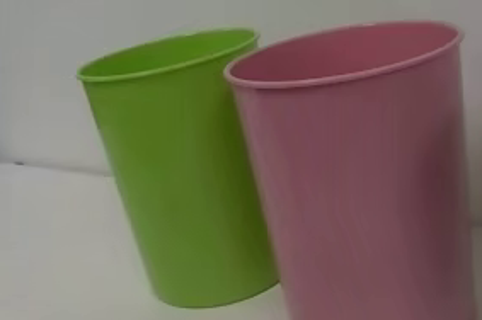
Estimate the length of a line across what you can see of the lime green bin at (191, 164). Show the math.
True size ≈ 26.6 cm
Opposite edges: (165, 38), (203, 306)
Apparent size = sqrt((203 - 165)^2 + (306 - 38)^2) = 271 px
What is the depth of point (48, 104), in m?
1.03
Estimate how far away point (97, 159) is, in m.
1.02
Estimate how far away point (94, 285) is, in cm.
69.6
